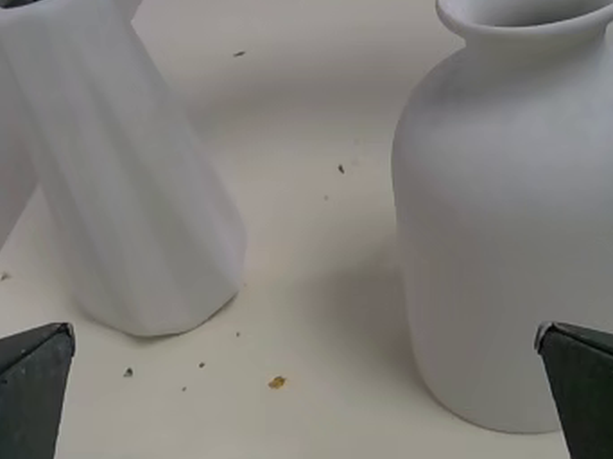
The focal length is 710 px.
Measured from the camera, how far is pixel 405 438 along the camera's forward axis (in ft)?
0.799

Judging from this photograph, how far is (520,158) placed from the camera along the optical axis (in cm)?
18.2

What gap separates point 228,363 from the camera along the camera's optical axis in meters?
0.282

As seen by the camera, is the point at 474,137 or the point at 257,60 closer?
the point at 474,137

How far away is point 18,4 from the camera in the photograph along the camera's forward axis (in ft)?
0.774

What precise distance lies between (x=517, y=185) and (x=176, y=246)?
0.144m

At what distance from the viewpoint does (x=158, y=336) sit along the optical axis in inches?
11.80

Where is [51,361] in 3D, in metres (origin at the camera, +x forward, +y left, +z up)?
(0.091, 0.034, -0.018)

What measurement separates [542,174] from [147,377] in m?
0.175

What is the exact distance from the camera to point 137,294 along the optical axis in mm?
284

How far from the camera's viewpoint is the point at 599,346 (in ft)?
0.304

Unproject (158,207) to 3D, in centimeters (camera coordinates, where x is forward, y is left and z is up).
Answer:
(27.2, 5.7, 0.8)

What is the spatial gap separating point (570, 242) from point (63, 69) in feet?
0.540

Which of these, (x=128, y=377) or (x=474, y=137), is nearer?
(x=474, y=137)

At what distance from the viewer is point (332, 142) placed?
0.377 metres

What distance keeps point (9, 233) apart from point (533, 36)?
0.973 ft

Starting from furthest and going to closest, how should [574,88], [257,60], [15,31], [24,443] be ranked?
[257,60]
[15,31]
[574,88]
[24,443]

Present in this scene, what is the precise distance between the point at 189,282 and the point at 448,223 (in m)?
0.129

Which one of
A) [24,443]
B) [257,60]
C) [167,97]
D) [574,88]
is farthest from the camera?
[257,60]

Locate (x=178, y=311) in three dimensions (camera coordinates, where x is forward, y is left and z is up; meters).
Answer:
(0.292, 0.054, -0.034)

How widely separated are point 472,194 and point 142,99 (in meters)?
0.127

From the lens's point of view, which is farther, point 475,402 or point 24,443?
point 475,402

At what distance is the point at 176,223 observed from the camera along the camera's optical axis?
0.913ft
